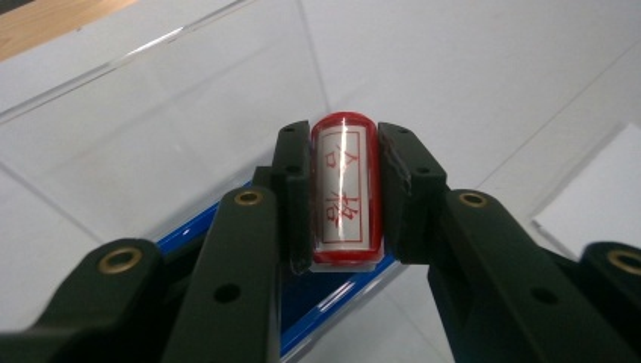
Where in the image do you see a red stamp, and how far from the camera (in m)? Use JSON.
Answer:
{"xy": [343, 194], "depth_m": 0.101}

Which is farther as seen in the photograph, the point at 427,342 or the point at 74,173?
the point at 74,173

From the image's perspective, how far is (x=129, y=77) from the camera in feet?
0.789

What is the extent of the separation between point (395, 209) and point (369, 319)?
97 millimetres

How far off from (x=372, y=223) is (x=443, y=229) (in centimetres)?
2.6

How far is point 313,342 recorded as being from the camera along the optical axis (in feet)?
0.530

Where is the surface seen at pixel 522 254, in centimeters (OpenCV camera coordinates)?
(3.8, 1.4, 6.2)

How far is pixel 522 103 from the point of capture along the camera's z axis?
22.4cm

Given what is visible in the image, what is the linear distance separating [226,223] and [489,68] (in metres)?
0.239

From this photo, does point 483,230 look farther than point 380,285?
No

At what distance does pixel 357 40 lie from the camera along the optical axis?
0.254m

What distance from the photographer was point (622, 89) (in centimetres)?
22.8

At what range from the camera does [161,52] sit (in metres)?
0.252

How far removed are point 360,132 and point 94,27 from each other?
276mm

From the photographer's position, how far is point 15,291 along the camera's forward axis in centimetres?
17.4

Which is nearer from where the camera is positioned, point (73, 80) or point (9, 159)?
point (9, 159)

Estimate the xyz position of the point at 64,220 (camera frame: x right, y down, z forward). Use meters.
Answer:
(-0.151, 0.023, 0.192)

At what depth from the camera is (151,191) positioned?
199 mm
